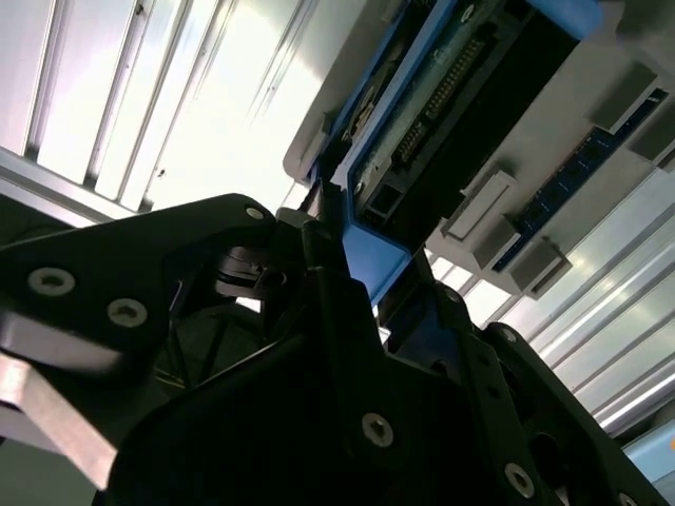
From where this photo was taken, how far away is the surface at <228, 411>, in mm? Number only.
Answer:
64
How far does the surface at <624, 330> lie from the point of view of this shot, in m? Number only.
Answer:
0.344
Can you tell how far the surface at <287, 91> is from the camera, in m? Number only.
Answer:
0.255
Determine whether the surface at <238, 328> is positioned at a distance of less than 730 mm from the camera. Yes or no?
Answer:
No.
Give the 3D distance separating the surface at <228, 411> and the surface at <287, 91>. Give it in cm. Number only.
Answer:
22.8
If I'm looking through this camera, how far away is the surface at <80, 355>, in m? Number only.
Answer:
0.060
